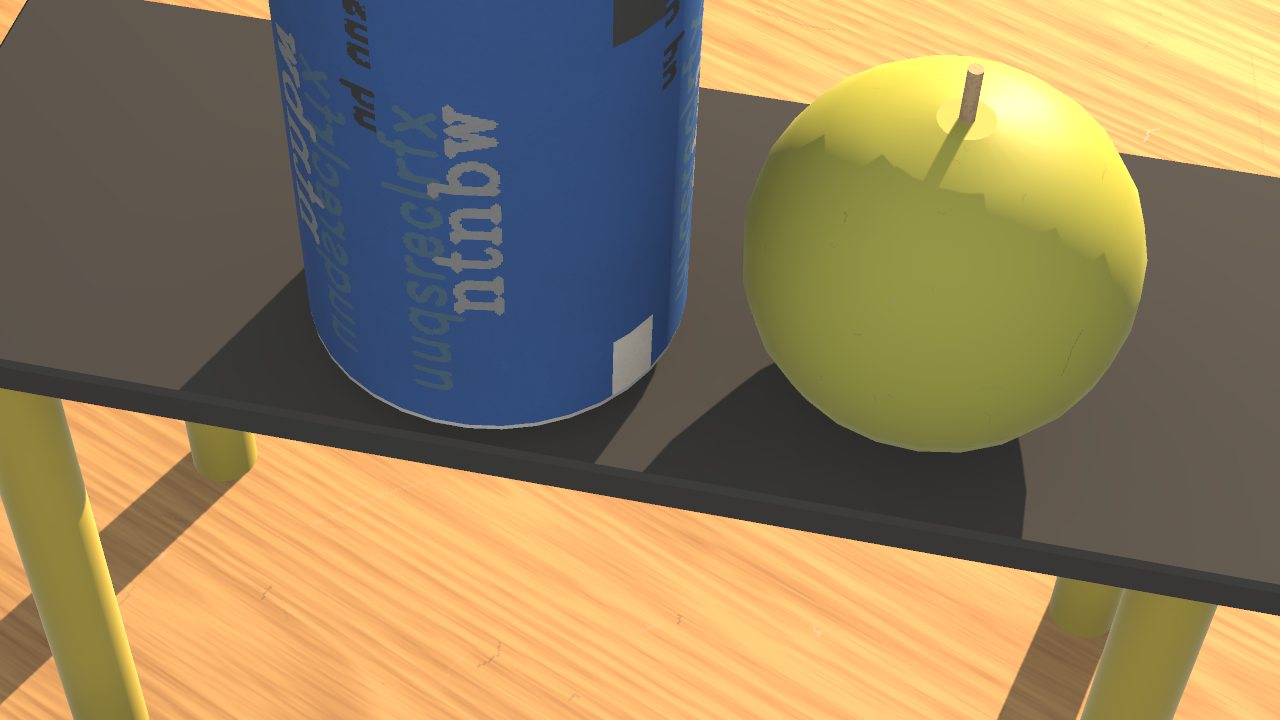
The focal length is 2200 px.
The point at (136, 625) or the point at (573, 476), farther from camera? point at (136, 625)
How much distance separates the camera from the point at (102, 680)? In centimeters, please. 46.0
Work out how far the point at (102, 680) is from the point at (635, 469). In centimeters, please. 15.4
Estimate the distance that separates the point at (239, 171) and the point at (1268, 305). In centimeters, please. 18.9
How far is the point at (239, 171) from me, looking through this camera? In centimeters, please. 40.8
